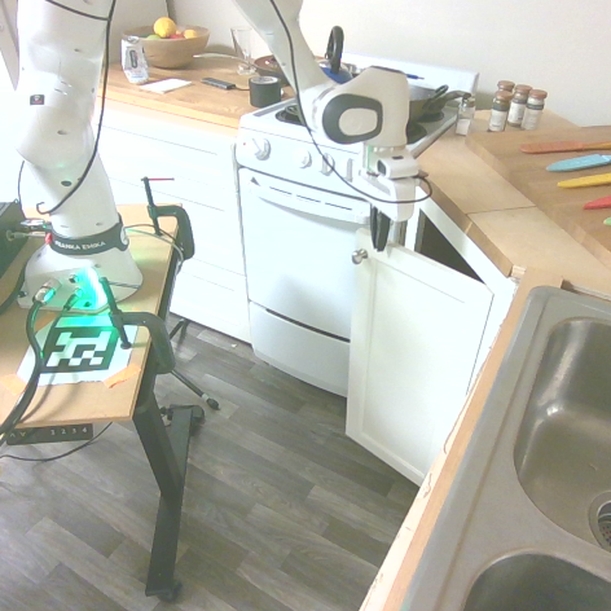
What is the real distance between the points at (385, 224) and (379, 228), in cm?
1.3
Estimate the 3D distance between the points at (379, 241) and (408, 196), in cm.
15.1
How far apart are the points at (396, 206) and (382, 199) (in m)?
0.060
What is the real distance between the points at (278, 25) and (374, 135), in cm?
23.5
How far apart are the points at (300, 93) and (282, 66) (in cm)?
5.8
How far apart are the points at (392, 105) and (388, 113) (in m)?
0.014
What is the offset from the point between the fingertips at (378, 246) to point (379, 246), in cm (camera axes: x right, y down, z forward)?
0.2, 0.1, -1.0
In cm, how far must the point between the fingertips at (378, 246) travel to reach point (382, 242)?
1.7
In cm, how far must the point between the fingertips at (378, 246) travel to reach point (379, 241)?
2.1
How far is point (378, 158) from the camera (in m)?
0.932
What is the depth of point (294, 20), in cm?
78.8
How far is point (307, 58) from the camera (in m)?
0.907
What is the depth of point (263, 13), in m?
0.748
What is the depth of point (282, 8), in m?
0.747
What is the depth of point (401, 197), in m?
0.928
